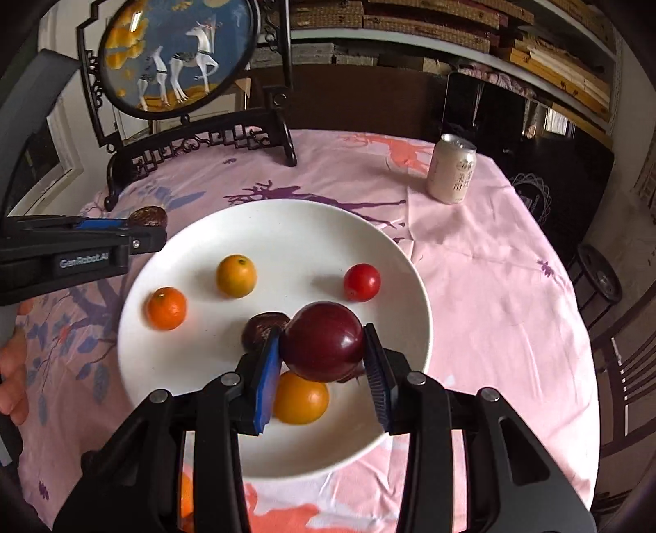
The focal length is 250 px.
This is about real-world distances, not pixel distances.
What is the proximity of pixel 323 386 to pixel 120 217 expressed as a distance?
428 millimetres

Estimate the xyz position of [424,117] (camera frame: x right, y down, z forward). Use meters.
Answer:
(0.402, -0.603, 0.830)

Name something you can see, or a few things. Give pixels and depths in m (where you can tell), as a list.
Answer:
- dark red plum [322, 340]: 0.104 m
- dark wrinkled fruit [260, 328]: 0.172 m
- orange fruit [187, 495]
- drink can [451, 170]: 0.290 m
- round painted screen [180, 53]
- orange mandarin [167, 308]: 0.173 m

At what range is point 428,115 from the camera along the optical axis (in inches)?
32.10

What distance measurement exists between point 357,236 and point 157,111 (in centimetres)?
42.3

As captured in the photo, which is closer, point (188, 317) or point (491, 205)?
point (188, 317)

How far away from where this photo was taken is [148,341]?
0.564 ft

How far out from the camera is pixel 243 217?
25.7 cm

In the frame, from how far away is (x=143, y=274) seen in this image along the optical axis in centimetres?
19.4

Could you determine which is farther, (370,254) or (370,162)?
(370,162)

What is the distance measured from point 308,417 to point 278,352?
0.056m

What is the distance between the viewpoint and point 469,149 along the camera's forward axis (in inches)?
10.67

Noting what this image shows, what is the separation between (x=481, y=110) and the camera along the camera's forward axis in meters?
0.696

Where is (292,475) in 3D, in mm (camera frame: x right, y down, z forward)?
(-17, 113, 102)

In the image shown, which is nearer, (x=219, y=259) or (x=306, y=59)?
(x=219, y=259)

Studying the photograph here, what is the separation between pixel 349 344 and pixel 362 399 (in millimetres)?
76

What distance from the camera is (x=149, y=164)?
387mm

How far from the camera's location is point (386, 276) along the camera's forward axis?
8.41 inches
